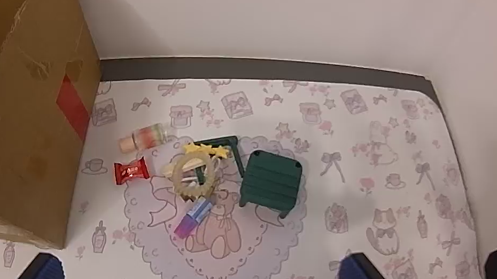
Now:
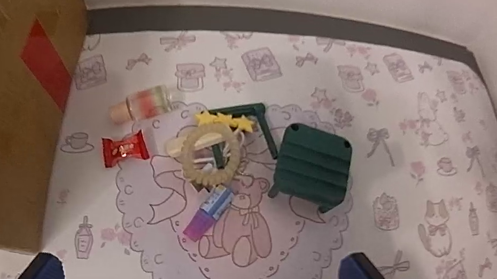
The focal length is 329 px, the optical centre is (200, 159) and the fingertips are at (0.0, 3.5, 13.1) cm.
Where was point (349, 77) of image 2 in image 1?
[308, 112]
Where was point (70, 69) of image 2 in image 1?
[88, 109]
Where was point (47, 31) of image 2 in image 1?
[72, 81]
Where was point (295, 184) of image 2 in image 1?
[258, 196]
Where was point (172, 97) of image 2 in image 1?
[167, 133]
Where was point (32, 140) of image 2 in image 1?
[60, 164]
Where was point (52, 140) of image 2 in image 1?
[75, 164]
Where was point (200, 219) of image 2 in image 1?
[186, 222]
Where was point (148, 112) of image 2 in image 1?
[148, 144]
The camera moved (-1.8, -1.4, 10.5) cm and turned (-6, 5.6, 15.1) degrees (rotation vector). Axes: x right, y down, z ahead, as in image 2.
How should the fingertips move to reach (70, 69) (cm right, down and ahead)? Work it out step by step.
Match in image 1: (88, 109)
Lens distortion: too large to triangulate
Estimated depth ≈ 32.0 cm
Right of the camera ≈ -13.9 cm
Down from the camera ≈ -9.7 cm
Offset = (right, down, depth) − fingertips = (-13.9, -9.7, 32.0) − (0.0, 3.5, 13.1) = (-13.9, -13.2, 18.9) cm
Would closing now pinch that exact spot? no
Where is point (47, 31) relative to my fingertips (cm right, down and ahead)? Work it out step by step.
Match in image 1: (72, 81)
Lens distortion: too large to triangulate
Estimated depth ≈ 25.8 cm
Right of the camera ≈ -13.9 cm
Down from the camera ≈ -11.6 cm
Offset = (right, down, depth) − fingertips = (-13.9, -11.6, 25.8) − (0.0, 3.5, 13.1) = (-13.9, -15.1, 12.7) cm
Would closing now pinch that exact spot? no
